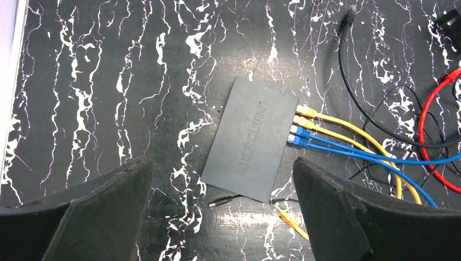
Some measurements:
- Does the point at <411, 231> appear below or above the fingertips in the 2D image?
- below
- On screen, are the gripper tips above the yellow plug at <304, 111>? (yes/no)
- no
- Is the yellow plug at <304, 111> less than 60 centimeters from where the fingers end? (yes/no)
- yes
